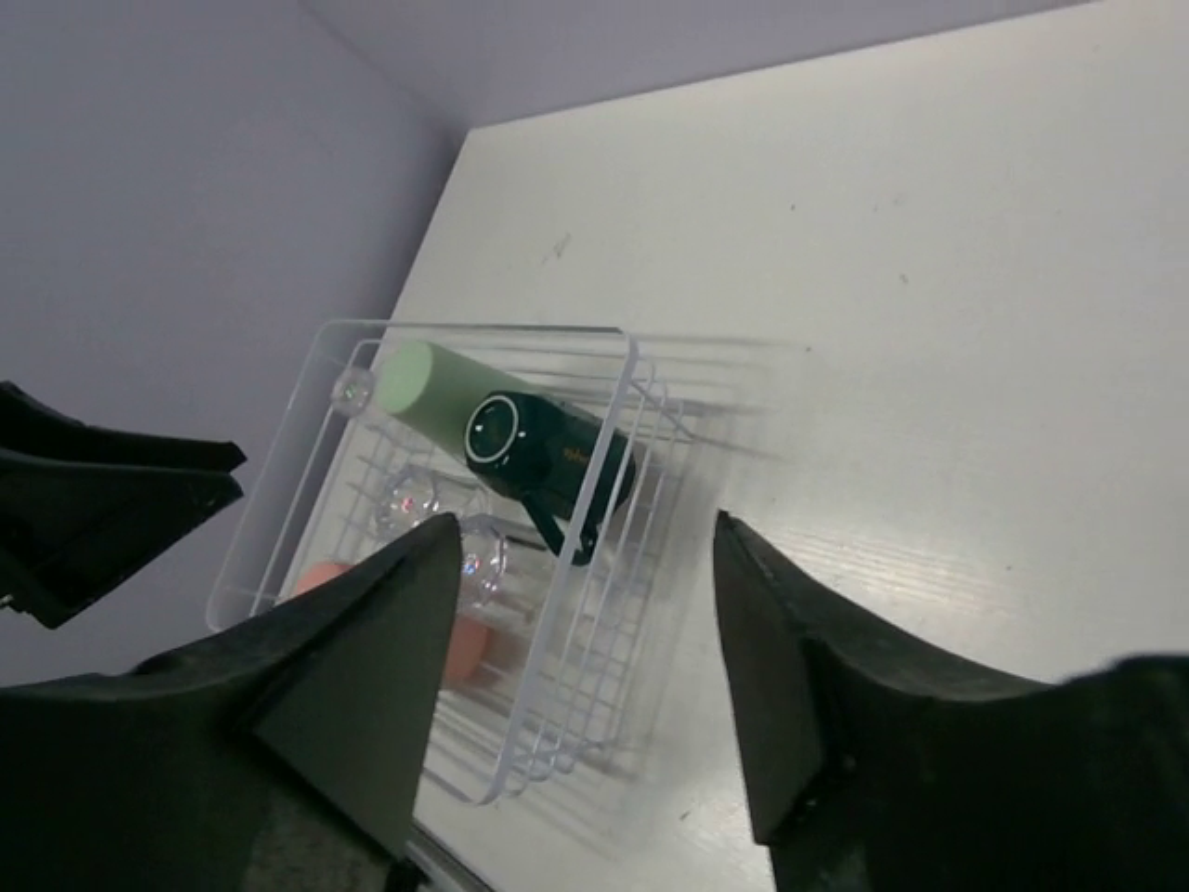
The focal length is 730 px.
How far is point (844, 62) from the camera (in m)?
0.590
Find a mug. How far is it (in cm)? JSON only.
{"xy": [530, 441], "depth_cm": 47.2}
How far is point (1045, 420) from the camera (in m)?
0.411
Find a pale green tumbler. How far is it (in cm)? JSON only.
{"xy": [431, 385], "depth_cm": 51.7}
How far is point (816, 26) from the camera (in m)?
0.578
